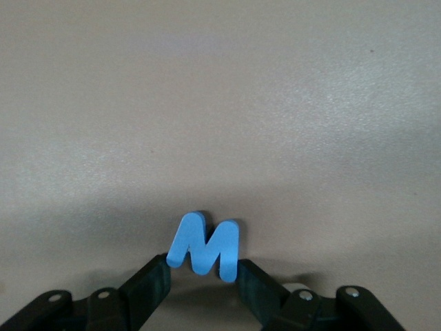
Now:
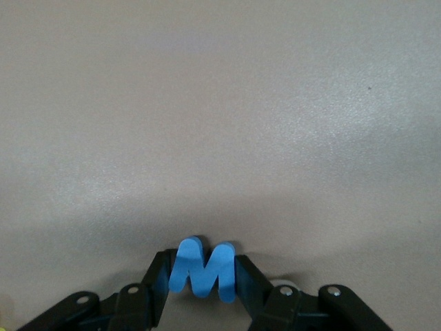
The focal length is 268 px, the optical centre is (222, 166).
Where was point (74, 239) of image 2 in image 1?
[56, 201]
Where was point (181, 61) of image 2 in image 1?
[173, 16]
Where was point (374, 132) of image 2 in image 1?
[374, 97]
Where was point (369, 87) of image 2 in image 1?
[372, 50]
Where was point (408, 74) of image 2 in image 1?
[415, 36]
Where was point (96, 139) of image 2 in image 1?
[81, 97]
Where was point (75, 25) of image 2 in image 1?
out of view
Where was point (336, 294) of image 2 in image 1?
on the gripper
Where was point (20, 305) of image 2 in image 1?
out of view
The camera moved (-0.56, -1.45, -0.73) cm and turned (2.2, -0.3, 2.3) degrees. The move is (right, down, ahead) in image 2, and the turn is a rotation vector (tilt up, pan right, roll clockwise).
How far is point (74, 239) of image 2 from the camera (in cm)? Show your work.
Match in image 1: (56, 201)
Lens distortion: small
Corrected for the turn = (56, 201) rotated by (-2.2, 0.3, -2.3) degrees = (59, 218)
Parallax in y = 218 − 239 = -21 px
Pixels from centre = 218 − 166 = 52 px
Depth = (focal length × move down − pixels from centre × move ahead) / parallax = (268 × (-1.45) − 52 × (-0.73)) / (-21) = (-388.6 − (-37.96)) / (-21) = -350.64 / (-21) = 16.7 cm
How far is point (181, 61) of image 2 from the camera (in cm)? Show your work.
Match in image 1: (173, 16)
Lens distortion: small
Corrected for the turn = (173, 16) rotated by (-2.2, 0.3, -2.3) degrees = (170, 31)
Parallax in y = 31 − 61 = -30 px
Pixels from centre = 31 − 166 = -135 px
Depth = (focal length × move down − pixels from centre × move ahead) / parallax = (268 × (-1.45) − (-135) × (-0.73)) / (-30) = (-388.6 − 98.55) / (-30) = -487.15 / (-30) = 16.2 cm
